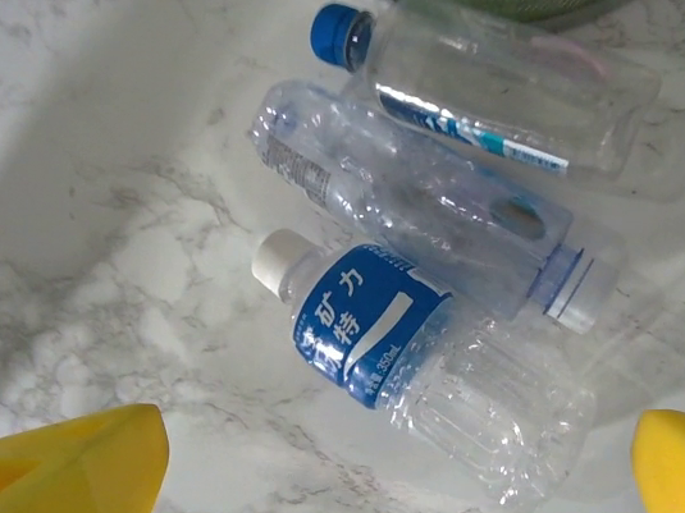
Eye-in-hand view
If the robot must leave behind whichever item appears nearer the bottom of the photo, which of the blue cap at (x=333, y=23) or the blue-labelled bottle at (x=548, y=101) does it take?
The blue cap
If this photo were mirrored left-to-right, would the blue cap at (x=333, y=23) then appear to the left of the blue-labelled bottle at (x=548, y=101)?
No
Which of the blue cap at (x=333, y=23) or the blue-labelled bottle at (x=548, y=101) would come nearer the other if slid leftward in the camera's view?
The blue-labelled bottle
